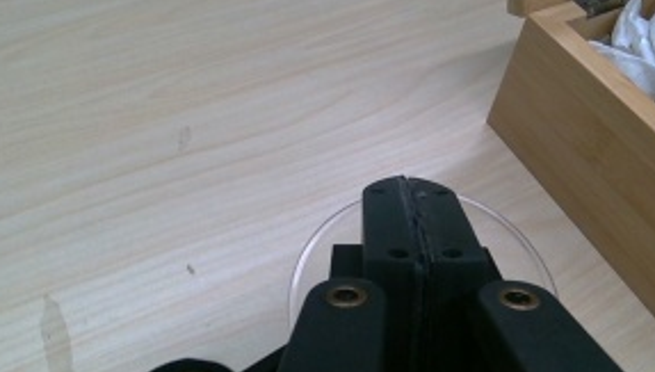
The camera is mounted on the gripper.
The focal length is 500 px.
Between the tea box located at (619, 197) and the surface at (140, 364), the distance is 22.1cm.
Relative to the camera, the tea box located at (619, 197) sits at a depth of 21.3cm.
The camera's distance to the surface at (400, 158) comes out to 27.3cm.
The estimated depth of the surface at (140, 364) from the camera is 21.1cm.
Measured from the camera, the surface at (546, 211) is 25.2cm away.
